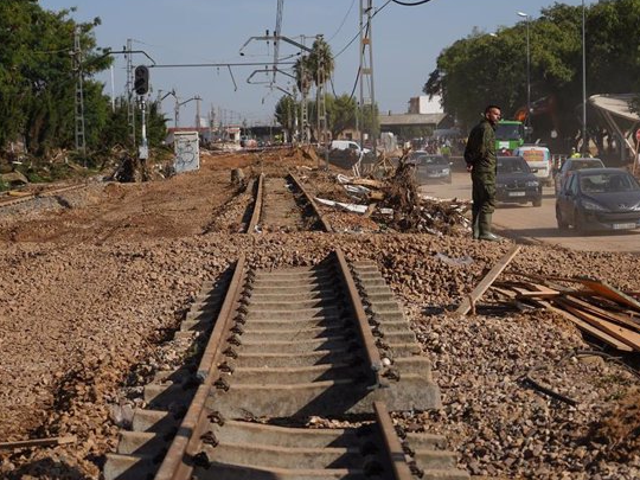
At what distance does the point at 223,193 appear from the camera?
115ft

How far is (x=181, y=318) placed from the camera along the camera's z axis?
10971 millimetres

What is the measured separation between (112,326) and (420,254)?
4.16m

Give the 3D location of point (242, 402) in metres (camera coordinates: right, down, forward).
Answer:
(-0.48, 1.01, 7.45)

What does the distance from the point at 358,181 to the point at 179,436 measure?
25.8m

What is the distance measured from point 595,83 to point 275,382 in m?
74.3

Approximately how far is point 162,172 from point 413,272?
44044 mm

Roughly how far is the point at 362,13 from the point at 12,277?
26.5 m

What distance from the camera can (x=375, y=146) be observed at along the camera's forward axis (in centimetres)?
4517

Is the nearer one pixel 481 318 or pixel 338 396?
pixel 338 396

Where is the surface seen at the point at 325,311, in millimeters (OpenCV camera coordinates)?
(47, 622, 10429)

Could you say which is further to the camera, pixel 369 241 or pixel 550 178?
pixel 550 178

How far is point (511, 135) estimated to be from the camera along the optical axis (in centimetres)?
6195

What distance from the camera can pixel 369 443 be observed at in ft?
20.6

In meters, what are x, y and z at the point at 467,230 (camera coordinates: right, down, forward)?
(2.72, -0.18, 21.95)

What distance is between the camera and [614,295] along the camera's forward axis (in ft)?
35.3

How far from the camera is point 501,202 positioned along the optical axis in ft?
123

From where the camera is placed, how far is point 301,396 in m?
7.61

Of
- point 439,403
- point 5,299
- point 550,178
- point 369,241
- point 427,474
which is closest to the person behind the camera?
point 427,474

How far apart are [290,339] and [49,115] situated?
64.8 meters

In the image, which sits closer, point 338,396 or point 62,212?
point 338,396

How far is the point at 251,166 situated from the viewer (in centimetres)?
5769

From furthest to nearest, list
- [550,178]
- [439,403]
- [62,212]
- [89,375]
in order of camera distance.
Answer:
1. [550,178]
2. [62,212]
3. [89,375]
4. [439,403]
